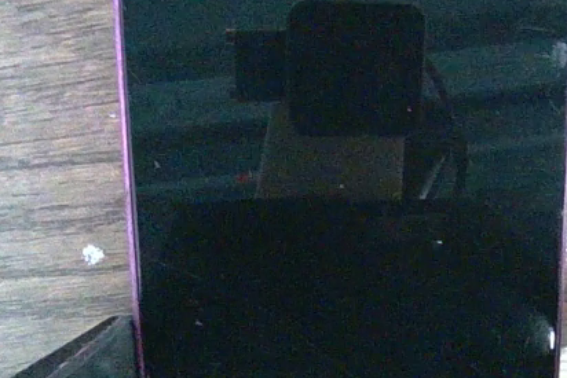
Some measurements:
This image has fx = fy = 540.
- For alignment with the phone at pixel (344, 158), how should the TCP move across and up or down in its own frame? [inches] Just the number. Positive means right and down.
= [-0.1, -1.3]
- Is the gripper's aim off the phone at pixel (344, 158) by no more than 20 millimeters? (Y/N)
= N
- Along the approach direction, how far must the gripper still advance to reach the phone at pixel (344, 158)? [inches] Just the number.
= 0.2
